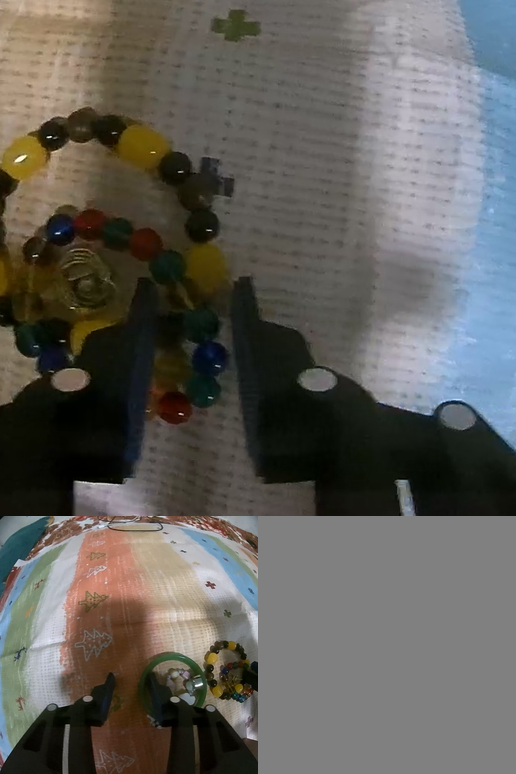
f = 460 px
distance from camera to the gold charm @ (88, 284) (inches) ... 5.0
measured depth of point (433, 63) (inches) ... 5.5
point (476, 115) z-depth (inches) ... 5.5
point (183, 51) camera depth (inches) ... 5.3
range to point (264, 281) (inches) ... 5.1
